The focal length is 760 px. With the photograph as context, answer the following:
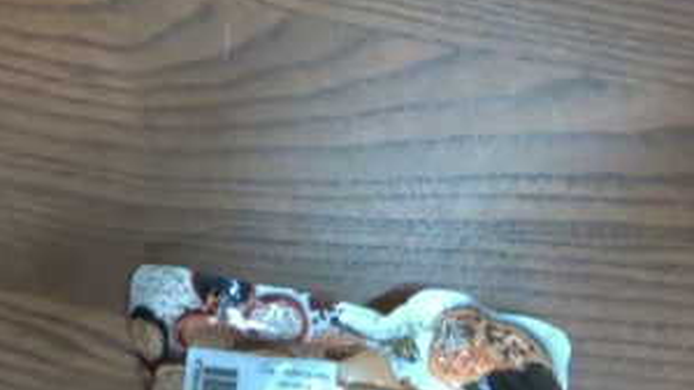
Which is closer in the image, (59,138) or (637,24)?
(59,138)

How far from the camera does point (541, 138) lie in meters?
0.292

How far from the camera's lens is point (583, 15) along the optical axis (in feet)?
0.972

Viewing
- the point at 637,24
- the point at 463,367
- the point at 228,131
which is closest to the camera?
the point at 463,367

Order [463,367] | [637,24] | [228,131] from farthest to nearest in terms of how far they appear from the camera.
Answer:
1. [637,24]
2. [228,131]
3. [463,367]

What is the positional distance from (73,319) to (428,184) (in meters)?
0.140

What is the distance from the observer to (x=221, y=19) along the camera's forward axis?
0.280 m

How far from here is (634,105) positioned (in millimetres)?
297

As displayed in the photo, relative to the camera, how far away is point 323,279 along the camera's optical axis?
0.279m

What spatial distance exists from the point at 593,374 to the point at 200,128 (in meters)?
0.168

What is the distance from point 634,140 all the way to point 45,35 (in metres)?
0.223

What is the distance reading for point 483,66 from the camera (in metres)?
0.291

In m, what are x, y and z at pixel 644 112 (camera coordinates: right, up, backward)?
(0.107, 0.030, -0.297)

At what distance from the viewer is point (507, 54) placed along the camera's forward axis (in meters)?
0.292

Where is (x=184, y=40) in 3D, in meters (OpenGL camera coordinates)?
(-0.062, 0.058, -0.278)

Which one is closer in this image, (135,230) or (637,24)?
(135,230)

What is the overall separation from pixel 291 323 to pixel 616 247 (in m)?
0.124

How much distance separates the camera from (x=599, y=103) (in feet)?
0.968

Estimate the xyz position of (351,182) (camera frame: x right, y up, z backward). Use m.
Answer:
(0.001, 0.005, -0.282)

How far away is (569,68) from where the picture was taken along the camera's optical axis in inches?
11.60

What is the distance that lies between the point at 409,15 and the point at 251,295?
0.120m

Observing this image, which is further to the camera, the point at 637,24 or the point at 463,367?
the point at 637,24

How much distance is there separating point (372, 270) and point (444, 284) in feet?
0.087
